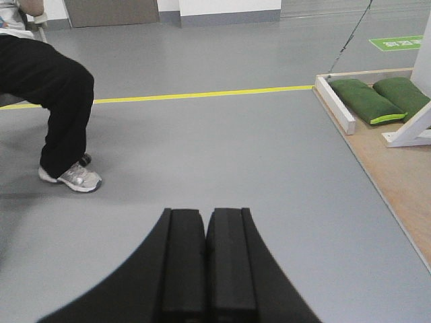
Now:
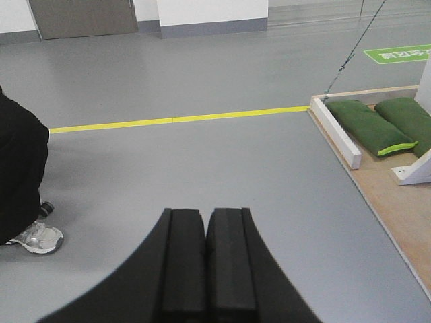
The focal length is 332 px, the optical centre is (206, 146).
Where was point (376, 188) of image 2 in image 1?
[367, 149]
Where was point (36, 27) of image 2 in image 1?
[67, 16]
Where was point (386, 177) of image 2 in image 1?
[376, 140]
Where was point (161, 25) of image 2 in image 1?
[182, 15]
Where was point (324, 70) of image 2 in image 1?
[331, 56]
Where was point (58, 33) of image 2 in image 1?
[87, 22]
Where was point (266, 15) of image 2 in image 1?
[279, 7]
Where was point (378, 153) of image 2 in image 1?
[371, 122]
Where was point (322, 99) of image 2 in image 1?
[326, 78]
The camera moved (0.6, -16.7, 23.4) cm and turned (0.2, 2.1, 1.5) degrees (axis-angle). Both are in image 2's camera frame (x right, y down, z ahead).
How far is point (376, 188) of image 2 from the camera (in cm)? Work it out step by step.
Same point in image 1: (367, 149)
Lens distortion: small
With the camera's turn undone = (367, 149) rotated by (-0.2, -2.1, -1.5) degrees = (352, 146)
Disparity in y = 146 - 188 = -42 px
Pixels from centre = 146 - 146 = 0 px
Depth = (focal length * move down - pixels from centre * move ahead) / disparity = (332 * (-16.7) - 0 * 23.4) / (-42) = (-5544.4 - 0) / (-42) = -5544.4 / (-42) = 132.0 cm
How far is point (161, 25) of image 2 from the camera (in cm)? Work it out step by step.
Same point in image 1: (182, 15)
Lens distortion: small
With the camera's turn undone = (182, 15) rotated by (-0.2, -2.1, -1.5) degrees = (166, 17)
Disparity in y = 17 - 25 = -8 px, too small to triangulate
Depth ≈ 298.1 cm
